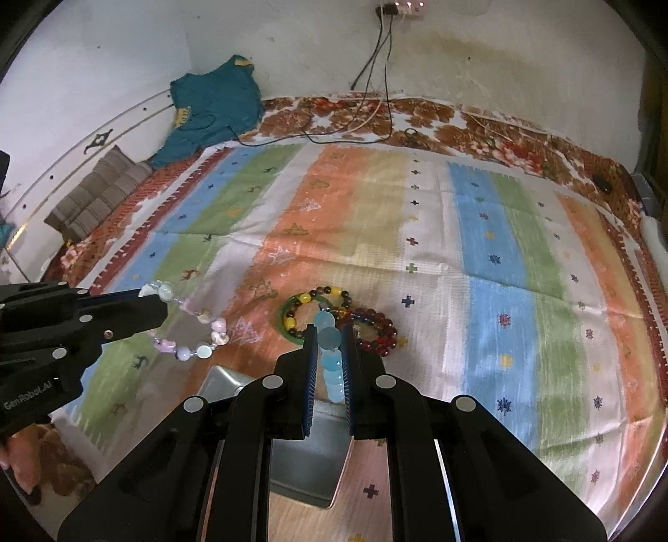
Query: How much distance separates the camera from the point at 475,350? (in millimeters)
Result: 265 mm
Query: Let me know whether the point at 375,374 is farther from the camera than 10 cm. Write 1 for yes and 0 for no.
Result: 0
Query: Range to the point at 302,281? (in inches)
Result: 13.8 in
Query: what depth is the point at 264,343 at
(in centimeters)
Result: 29.5 cm
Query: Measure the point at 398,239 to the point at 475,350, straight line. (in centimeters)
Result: 20.2 cm
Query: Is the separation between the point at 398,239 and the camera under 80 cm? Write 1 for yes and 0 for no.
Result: 1
